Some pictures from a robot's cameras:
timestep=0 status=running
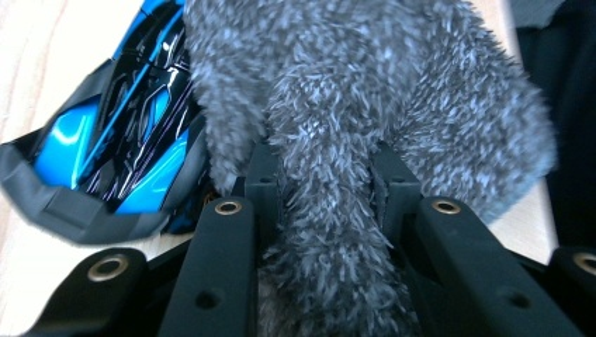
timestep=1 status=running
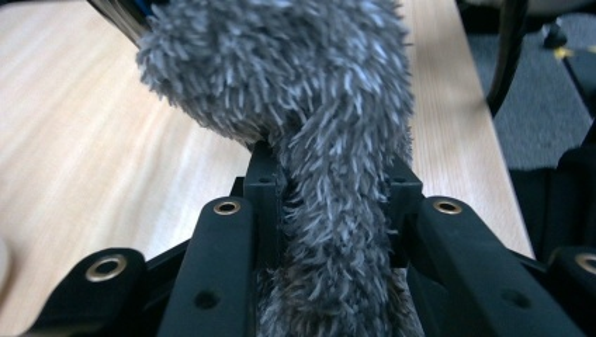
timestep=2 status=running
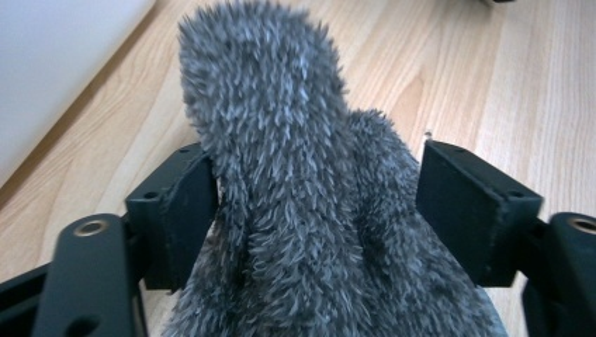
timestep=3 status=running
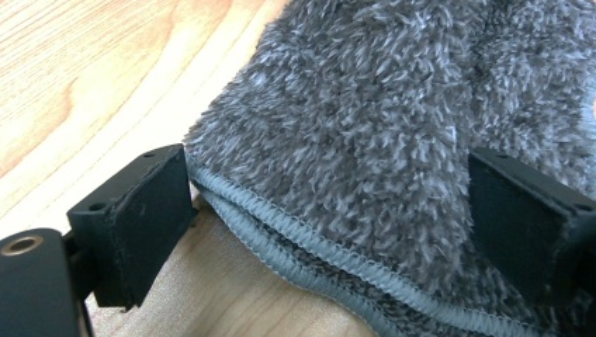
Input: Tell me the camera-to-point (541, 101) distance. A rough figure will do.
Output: 11 cm.
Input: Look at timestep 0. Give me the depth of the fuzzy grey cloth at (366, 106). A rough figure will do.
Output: 9 cm.
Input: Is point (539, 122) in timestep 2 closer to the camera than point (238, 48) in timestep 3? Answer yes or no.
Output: No.
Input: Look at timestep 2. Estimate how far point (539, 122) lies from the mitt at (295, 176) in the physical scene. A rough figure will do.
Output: 16 cm.
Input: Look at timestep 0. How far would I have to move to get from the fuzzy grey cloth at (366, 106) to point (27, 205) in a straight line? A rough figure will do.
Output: 11 cm.
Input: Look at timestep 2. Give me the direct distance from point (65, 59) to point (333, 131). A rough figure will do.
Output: 13 cm.
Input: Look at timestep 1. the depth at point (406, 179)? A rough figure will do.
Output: 8 cm.
